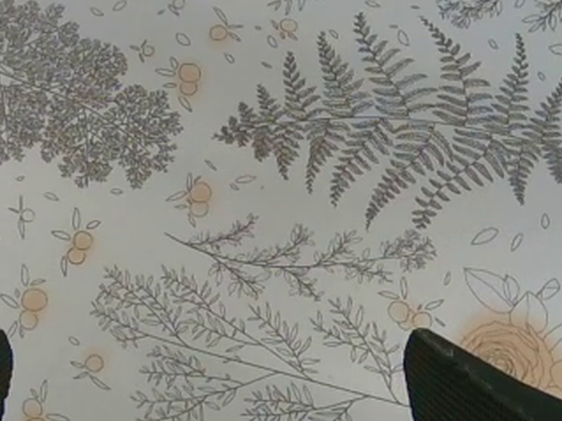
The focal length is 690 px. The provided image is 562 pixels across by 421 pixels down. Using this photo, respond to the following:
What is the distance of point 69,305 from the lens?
0.318 m

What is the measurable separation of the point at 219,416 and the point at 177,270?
6.9 centimetres

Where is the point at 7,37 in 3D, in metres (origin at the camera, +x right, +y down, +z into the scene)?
(-0.140, -0.089, 0.349)

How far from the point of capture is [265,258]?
1.039ft

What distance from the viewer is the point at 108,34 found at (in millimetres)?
346

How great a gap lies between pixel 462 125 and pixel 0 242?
224 mm

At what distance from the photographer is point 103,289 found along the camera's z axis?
319mm

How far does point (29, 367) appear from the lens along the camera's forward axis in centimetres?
31.3

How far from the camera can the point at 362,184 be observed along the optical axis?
0.321 meters

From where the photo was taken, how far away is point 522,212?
0.313 meters

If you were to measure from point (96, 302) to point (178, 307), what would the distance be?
1.58 inches

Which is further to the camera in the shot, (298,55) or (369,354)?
(298,55)

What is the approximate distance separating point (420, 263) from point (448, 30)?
10.9 cm

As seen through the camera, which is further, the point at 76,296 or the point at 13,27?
the point at 13,27

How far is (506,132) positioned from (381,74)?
0.061 m

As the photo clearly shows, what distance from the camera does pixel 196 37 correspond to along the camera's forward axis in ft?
1.121

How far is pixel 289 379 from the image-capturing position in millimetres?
304

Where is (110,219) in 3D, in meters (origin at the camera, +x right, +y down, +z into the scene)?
(-0.082, 0.004, 0.325)

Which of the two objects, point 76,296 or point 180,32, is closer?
point 76,296

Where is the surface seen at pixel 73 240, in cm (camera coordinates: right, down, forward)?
(-10.0, 1.4, 32.5)

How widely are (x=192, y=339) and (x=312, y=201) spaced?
0.083 m
